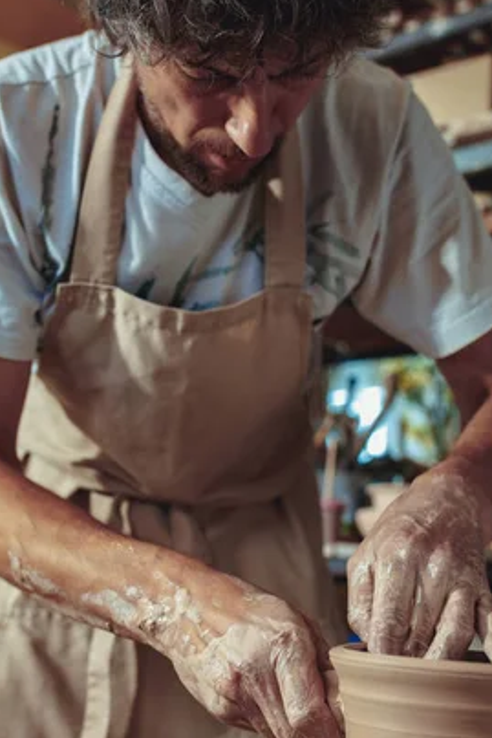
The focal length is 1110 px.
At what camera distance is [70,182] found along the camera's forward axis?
1321mm

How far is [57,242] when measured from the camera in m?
1.32

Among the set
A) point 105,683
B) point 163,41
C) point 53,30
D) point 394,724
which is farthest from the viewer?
point 53,30

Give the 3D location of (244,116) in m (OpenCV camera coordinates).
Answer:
(0.00, -0.25, 1.12)

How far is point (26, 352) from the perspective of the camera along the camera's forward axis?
1.27 meters

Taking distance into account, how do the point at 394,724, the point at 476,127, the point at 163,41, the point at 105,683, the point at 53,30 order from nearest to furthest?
the point at 394,724 → the point at 163,41 → the point at 105,683 → the point at 476,127 → the point at 53,30

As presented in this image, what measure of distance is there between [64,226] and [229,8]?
0.39 metres

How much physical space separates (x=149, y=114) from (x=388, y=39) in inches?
73.9

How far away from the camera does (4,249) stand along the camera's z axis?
1280 millimetres

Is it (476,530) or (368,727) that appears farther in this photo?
(476,530)

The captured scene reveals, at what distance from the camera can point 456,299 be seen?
4.65ft

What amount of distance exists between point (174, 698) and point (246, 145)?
65 cm

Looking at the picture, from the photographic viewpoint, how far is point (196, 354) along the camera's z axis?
4.37 feet

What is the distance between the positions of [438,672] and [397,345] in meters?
2.51

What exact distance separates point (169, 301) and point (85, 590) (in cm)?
40

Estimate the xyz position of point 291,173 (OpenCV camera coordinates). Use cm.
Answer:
(6, -24, 139)

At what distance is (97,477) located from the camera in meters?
1.38

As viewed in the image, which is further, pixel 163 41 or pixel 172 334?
pixel 172 334

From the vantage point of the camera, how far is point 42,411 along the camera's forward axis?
4.68ft

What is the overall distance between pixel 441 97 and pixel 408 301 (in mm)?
1626

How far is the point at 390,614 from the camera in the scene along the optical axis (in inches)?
39.2

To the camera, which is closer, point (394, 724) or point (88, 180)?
point (394, 724)

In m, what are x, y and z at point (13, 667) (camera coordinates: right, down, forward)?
(-0.27, 0.35, 1.29)
